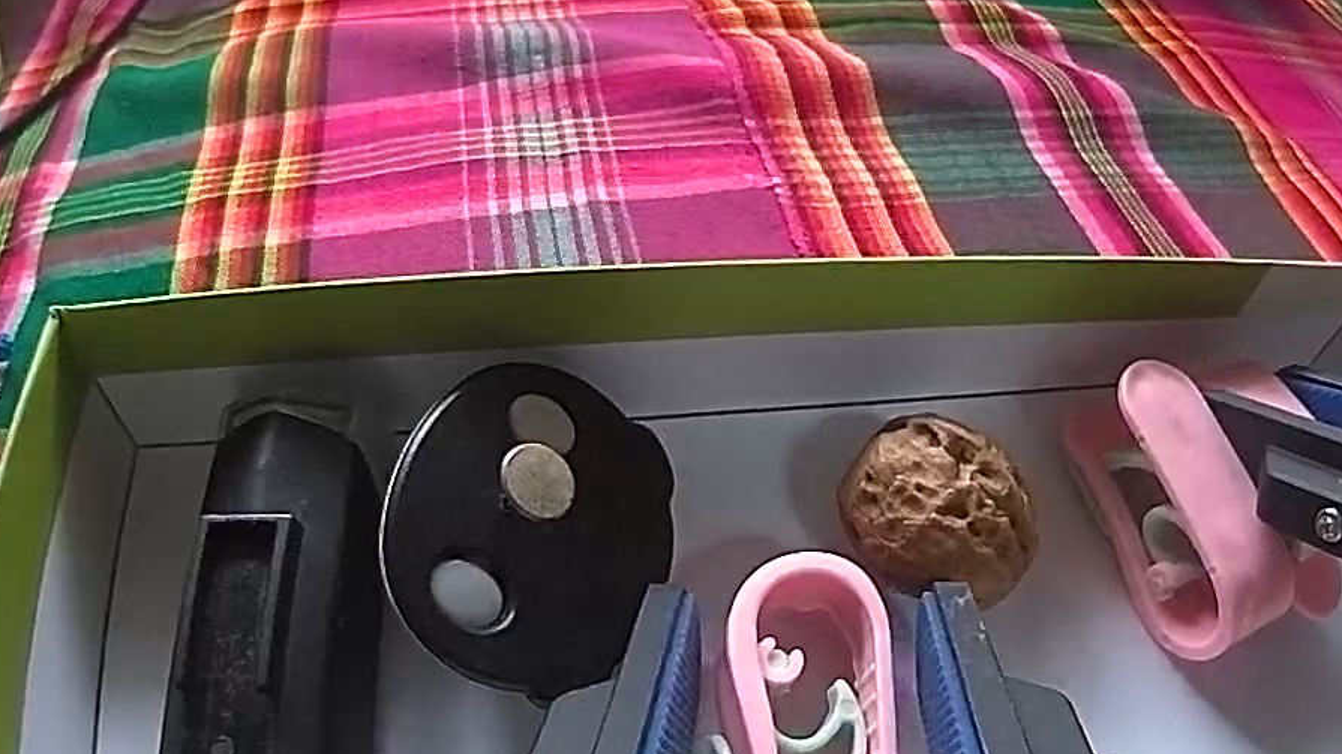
Q1. Which way in the image should the black round disc @ (x=522, y=529) be dragged so it ends up nearer the walnut @ (x=937, y=507), left or right?
A1. right

Q2. Was the camera aimed too far right to have the black case @ (x=260, y=619) centred?
A2. yes

Q3. After rotating this photo by 360 degrees, is the walnut @ (x=937, y=507) to the right or left of the black round disc @ (x=522, y=529)?
A3. right

